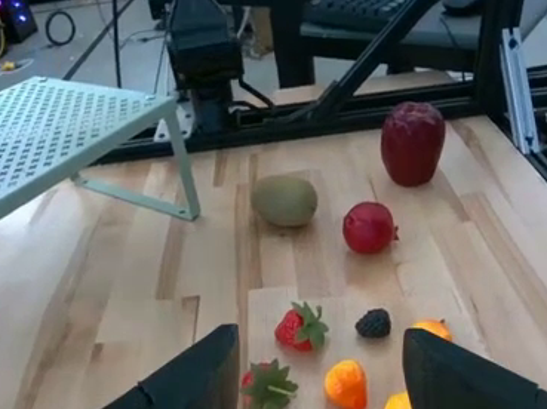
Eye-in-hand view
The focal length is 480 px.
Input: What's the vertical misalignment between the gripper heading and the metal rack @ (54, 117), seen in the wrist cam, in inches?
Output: up: 1.2 in
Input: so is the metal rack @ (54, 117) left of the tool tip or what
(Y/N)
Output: Y
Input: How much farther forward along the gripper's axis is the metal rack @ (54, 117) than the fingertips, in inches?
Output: approximately 14.1 in
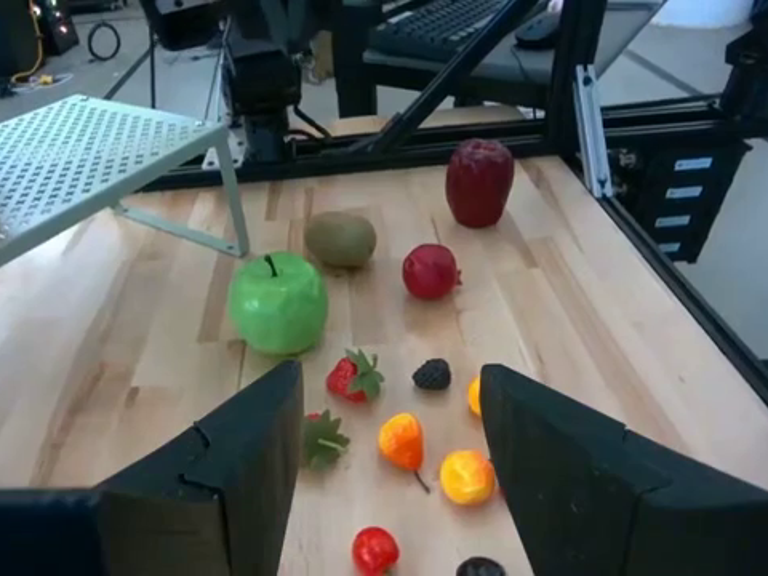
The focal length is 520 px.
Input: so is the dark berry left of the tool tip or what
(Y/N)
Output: N
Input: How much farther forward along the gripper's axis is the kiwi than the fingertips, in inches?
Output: approximately 14.4 in
